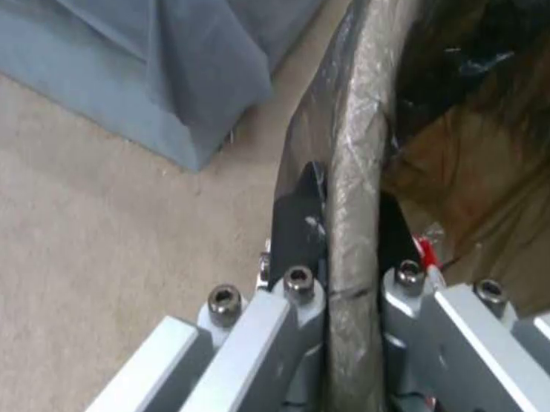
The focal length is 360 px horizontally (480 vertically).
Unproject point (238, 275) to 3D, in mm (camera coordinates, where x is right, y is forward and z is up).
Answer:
(-49, 496, -71)

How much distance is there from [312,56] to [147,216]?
40.6 cm

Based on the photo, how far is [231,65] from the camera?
1.430 ft

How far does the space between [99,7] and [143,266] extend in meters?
0.25

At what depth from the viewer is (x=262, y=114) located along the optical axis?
0.66 m

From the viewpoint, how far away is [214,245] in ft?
1.71

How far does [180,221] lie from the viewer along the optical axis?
1.791ft

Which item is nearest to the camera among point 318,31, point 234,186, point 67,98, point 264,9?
point 264,9

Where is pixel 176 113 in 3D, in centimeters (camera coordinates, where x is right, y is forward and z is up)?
(-12.0, 44.3, 8.4)

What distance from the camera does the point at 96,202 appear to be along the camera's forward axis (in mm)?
571

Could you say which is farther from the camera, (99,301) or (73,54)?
(73,54)

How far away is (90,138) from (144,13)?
312mm

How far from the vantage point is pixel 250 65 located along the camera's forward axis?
44.6 cm

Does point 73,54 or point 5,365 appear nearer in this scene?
point 5,365

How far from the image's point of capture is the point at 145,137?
0.60 metres

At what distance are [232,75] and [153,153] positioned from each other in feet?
0.78

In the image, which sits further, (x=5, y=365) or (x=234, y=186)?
(x=234, y=186)

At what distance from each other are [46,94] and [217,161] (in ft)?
1.21

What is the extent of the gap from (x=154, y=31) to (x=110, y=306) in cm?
26.9

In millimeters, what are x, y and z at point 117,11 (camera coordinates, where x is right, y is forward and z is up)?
(-182, 419, 169)

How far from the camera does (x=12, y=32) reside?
0.62 meters

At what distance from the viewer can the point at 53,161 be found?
622 millimetres

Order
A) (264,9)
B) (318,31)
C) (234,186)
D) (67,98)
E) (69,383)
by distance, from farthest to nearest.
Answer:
(318,31)
(67,98)
(234,186)
(264,9)
(69,383)
